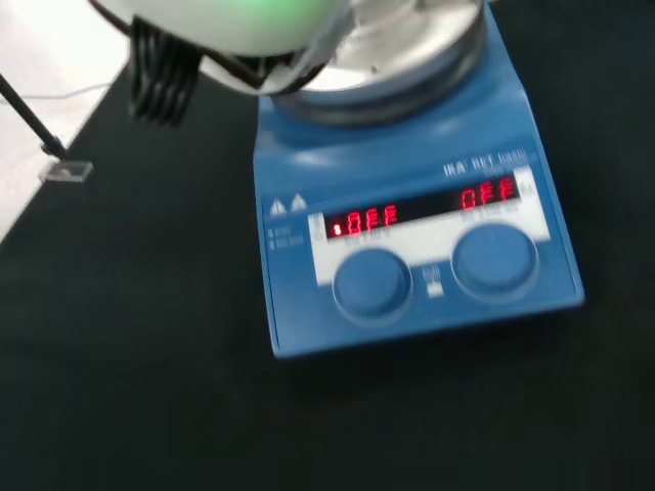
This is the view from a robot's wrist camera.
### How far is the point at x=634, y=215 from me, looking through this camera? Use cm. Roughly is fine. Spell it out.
thirty-five centimetres

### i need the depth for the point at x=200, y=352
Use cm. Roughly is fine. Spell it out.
thirty-seven centimetres

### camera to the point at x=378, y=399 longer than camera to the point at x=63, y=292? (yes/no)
no

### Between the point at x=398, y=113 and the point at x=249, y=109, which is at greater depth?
the point at x=249, y=109

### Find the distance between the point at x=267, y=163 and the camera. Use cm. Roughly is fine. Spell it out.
thirty-seven centimetres

